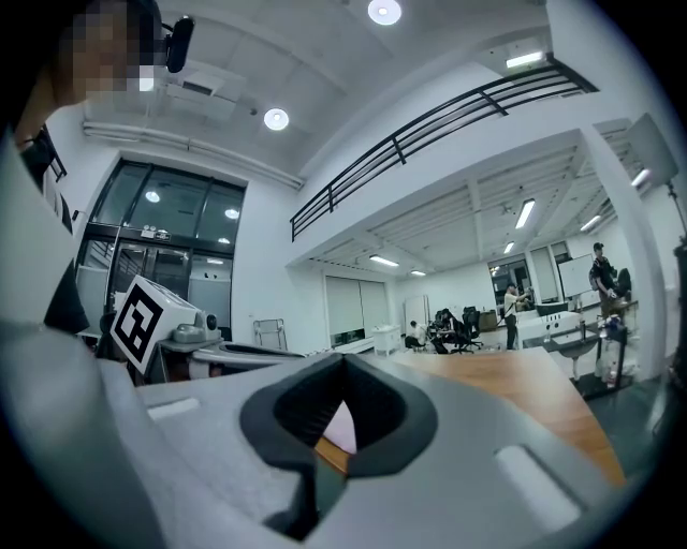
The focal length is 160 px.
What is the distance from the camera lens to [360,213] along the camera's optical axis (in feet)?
7.279

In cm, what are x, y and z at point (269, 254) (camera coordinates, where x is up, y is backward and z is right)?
(48.6, -363.6, -177.6)

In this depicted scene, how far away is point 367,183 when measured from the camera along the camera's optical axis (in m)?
2.368

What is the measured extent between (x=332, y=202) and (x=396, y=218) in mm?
1251

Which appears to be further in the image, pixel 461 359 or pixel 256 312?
pixel 256 312

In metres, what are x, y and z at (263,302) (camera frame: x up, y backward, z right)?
(-0.610, -3.294, -1.771)

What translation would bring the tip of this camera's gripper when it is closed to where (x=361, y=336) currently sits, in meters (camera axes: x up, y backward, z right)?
(-2.085, -5.327, 0.584)

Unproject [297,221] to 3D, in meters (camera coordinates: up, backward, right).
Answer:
(1.378, -3.951, -1.199)

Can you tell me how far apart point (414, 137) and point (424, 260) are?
13.228ft

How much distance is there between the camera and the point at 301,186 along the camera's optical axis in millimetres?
4320

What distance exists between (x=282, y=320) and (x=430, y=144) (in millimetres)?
4167

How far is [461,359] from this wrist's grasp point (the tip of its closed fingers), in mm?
1079

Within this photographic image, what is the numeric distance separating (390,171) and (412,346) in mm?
4525

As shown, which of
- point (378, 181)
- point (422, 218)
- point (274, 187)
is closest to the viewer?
point (378, 181)

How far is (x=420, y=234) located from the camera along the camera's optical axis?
3.314 m

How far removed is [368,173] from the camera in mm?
2337

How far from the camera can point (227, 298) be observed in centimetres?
300.8

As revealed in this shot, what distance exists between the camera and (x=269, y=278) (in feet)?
11.564

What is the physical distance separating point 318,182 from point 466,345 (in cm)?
565.0

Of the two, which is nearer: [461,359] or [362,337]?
[461,359]

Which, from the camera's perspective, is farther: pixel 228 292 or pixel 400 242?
pixel 400 242

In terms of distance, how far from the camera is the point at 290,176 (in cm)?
393.6

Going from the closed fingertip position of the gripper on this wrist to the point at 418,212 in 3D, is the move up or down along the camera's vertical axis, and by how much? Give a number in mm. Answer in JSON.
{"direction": "up", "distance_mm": 1114}

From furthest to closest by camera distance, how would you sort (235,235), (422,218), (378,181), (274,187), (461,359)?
(274,187), (235,235), (422,218), (378,181), (461,359)

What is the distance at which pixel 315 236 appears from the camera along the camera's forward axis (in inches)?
118.40

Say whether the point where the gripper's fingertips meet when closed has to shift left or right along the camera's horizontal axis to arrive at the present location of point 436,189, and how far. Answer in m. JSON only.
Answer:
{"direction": "right", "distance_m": 1.049}

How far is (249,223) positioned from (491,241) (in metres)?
6.633
